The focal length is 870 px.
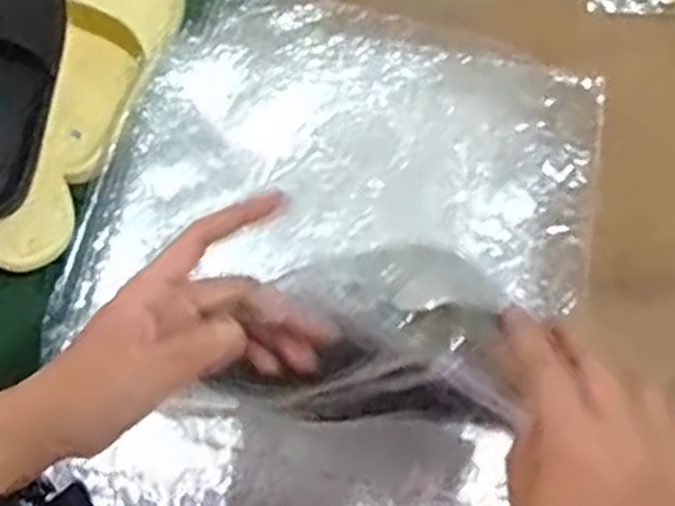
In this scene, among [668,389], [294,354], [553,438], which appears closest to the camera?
[553,438]

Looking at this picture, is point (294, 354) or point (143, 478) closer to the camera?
point (294, 354)

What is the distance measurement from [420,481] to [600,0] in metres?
0.469

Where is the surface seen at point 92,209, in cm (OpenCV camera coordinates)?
(-20.4, -3.6, 71.0)

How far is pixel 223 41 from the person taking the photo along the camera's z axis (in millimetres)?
759

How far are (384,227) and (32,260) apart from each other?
289 millimetres

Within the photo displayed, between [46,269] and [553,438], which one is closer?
[553,438]

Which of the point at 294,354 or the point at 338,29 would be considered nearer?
the point at 294,354

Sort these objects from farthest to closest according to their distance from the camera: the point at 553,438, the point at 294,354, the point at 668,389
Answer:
the point at 668,389
the point at 294,354
the point at 553,438

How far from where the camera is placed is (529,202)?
737mm

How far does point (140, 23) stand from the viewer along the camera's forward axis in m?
0.753

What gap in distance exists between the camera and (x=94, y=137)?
0.736 meters

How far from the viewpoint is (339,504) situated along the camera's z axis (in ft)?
2.209

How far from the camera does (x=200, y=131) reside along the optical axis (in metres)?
0.727

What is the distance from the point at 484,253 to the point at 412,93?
0.505 ft

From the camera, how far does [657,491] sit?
1.186ft

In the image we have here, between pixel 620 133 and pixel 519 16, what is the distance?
0.139m

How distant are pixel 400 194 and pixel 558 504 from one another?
400mm

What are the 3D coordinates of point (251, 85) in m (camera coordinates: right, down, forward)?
(-0.076, -0.146, 0.750)

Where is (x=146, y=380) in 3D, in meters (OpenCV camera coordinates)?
(-0.082, 0.054, 0.375)

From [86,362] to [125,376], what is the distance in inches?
0.93

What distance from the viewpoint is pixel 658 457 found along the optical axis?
0.366 metres

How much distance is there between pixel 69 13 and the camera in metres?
0.727
